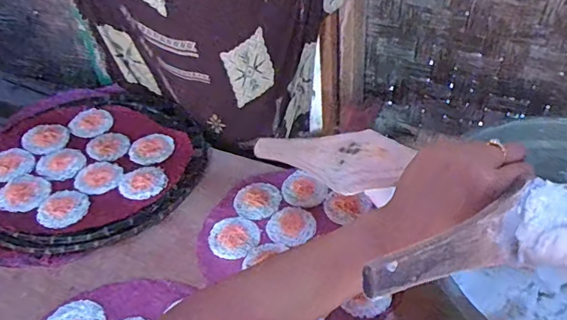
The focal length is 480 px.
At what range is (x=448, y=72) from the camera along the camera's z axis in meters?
0.843

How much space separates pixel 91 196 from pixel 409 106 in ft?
1.985

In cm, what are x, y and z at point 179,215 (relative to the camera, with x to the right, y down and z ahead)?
(-17.4, 9.3, 81.6)

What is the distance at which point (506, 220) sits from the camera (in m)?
0.307

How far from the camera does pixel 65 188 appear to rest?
83.6 cm

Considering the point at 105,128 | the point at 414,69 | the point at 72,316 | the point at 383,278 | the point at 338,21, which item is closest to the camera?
the point at 383,278

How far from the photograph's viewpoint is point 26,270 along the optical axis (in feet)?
2.410

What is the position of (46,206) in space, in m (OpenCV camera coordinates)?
(-0.387, 0.076, 0.804)

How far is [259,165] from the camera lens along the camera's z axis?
927 mm

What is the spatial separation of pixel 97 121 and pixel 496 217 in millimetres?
872

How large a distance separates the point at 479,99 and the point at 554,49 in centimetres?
15.2

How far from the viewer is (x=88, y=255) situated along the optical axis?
758mm

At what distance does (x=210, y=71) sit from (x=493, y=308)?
1.994 ft

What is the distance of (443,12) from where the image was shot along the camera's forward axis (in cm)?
77.9

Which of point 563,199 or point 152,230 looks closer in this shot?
point 563,199

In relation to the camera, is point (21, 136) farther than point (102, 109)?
No

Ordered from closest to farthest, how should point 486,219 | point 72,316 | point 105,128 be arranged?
point 486,219
point 72,316
point 105,128

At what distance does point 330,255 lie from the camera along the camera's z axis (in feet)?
1.231

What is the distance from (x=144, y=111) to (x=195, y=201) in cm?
27.5

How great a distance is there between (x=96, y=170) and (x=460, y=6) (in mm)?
685

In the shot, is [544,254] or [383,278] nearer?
[383,278]

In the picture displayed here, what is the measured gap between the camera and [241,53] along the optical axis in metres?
0.826

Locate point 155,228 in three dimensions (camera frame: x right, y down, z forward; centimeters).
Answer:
(-20.9, 11.3, 79.5)
